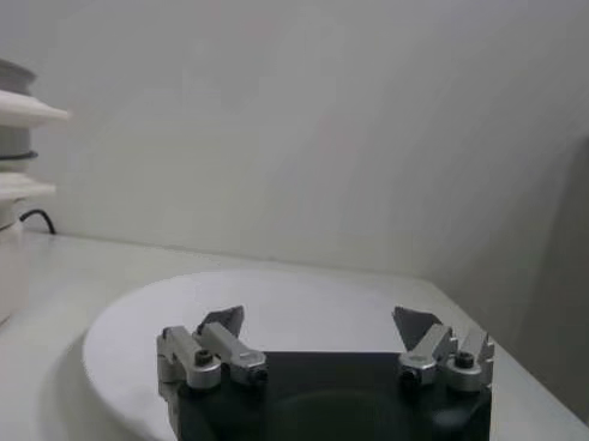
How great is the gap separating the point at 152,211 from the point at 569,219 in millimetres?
710

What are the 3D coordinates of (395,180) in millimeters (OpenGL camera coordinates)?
(166, 66, -653)

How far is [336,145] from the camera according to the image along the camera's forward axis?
2.088 feet

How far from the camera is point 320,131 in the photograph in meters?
0.63

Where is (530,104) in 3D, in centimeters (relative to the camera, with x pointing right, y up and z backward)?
(38.5, 18.9, -63.9)

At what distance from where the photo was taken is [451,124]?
63.9 centimetres

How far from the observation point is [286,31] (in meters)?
0.60

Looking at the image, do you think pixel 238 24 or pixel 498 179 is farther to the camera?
pixel 498 179

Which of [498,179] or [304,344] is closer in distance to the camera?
[304,344]

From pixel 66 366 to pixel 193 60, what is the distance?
46.3 cm

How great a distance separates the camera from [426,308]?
1.767 feet

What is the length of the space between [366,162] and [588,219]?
0.41 m

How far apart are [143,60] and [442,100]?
46.6cm

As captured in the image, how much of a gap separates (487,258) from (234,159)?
1.529 feet

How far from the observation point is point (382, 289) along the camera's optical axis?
0.60 metres

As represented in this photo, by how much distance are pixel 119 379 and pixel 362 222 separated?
476 mm

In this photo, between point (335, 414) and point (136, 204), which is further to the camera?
point (136, 204)

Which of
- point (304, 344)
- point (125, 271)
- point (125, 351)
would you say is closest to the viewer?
point (125, 351)

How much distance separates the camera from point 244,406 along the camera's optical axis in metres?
0.13

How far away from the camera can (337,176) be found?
0.65 metres

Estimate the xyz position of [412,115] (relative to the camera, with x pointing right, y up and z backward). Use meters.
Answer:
(0.188, 0.168, -0.633)

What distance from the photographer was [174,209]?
64.5 cm

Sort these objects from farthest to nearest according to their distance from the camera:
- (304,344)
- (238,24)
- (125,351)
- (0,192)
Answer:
1. (238,24)
2. (304,344)
3. (125,351)
4. (0,192)
